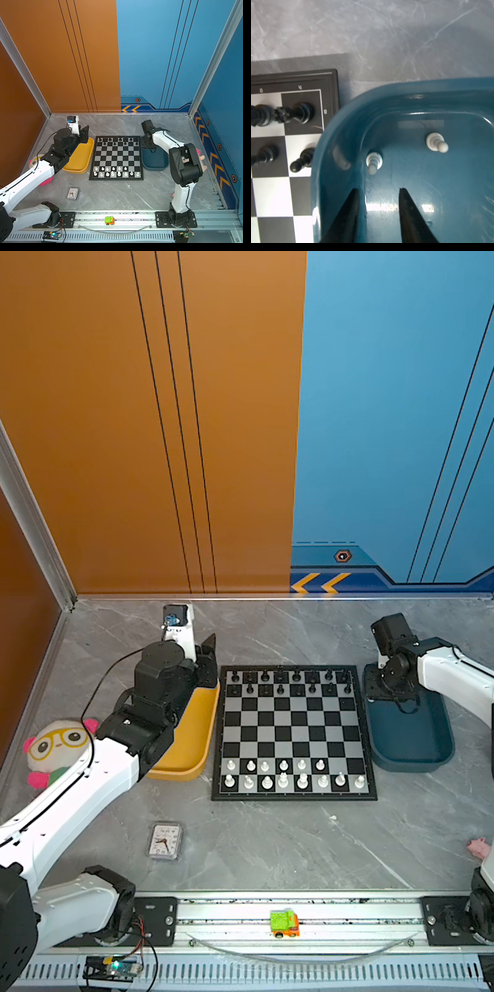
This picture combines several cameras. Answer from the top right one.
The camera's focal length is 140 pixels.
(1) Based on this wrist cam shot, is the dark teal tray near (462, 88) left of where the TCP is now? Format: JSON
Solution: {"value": false}
